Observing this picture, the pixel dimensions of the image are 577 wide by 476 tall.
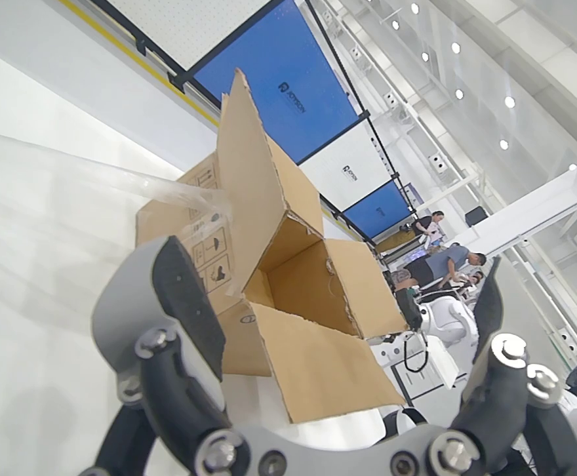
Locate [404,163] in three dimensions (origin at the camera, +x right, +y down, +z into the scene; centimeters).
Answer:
(255.1, -165.1, 665.3)

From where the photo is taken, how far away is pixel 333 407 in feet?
0.937

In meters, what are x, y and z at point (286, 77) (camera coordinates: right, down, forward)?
(-0.015, -1.368, 2.702)

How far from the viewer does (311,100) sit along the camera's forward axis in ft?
9.731

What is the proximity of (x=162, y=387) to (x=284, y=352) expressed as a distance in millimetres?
229

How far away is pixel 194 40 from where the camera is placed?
2302 millimetres

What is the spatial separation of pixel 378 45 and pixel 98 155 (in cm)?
794.0

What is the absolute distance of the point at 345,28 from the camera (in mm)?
6619

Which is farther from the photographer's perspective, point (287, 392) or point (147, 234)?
point (147, 234)

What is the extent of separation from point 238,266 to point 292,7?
258.4 cm

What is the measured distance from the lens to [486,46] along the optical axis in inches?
213.25

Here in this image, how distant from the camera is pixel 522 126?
17.435ft

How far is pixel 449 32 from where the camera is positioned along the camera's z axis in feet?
19.542

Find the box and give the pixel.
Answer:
(292,273)

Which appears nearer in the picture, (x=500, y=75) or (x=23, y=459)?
(x=23, y=459)

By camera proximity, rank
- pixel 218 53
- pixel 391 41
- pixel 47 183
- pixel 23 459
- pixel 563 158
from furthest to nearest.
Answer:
pixel 391 41 → pixel 563 158 → pixel 218 53 → pixel 47 183 → pixel 23 459

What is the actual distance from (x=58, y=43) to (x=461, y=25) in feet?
22.310

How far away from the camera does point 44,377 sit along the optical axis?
29.2 cm
